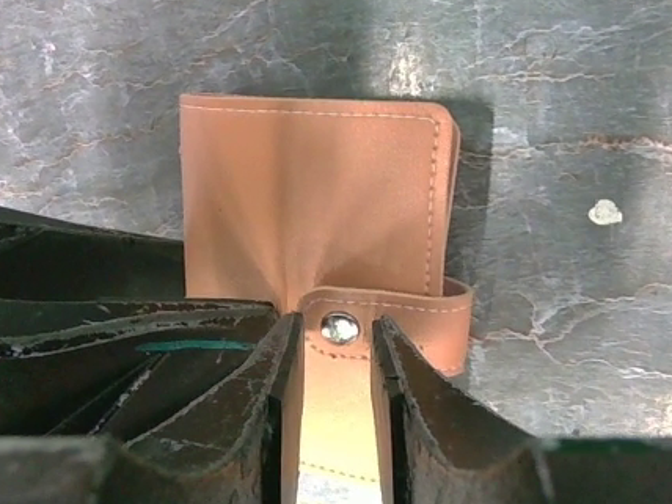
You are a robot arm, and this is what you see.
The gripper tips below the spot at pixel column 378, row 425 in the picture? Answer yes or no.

No.

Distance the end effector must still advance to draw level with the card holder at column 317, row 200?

Approximately 0.026 m.

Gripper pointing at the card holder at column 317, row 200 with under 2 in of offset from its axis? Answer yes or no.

yes

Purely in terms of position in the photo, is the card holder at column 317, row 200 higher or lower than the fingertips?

Higher.

